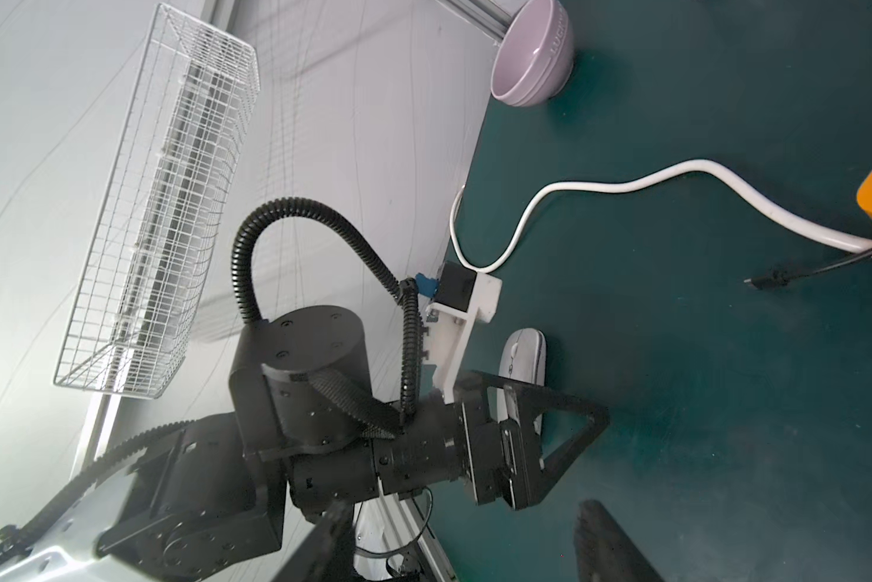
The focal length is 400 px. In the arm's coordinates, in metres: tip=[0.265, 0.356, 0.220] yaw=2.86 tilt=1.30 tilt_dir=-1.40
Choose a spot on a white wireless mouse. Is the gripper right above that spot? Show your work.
White wireless mouse: pixel (525, 348)
Going straight down, the gripper lands at: (835, 558)
Error right in the image ≈ -0.167 m
Error up in the image ≈ 0.168 m
Image right, in the arm's axes = (cos(yaw), sin(yaw)) = (cos(2.86), sin(2.86)) = (-0.961, 0.278)
Image up, in the arm's axes = (-sin(yaw), cos(yaw)) = (-0.278, -0.961)
Move = error right × image right + error up × image up = -0.167 × (-0.961, 0.278) + 0.168 × (-0.278, -0.961) = (0.114, -0.208) m
Target = tip + move = (0.265, 0.356) + (0.114, -0.208) = (0.379, 0.148) m
Distance to move = √(0.114² + (-0.208)²) = 0.237 m
Lined up (within 0.02 m)? 0.237 ≥ 0.02, so no
